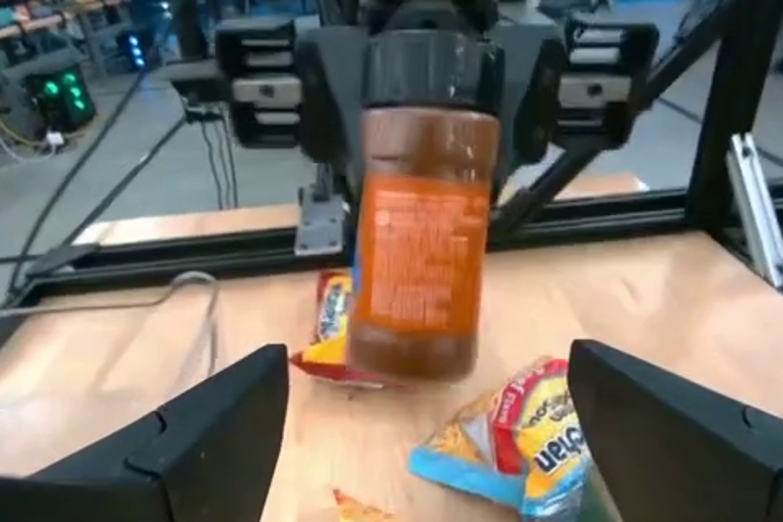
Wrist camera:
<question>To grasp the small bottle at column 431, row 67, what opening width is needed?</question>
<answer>Around 3.4 centimeters across.</answer>
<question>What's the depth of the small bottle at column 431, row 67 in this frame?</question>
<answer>Maybe 14.2 centimeters.</answer>
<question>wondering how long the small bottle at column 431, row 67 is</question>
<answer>My estimate is 9.4 centimeters.</answer>
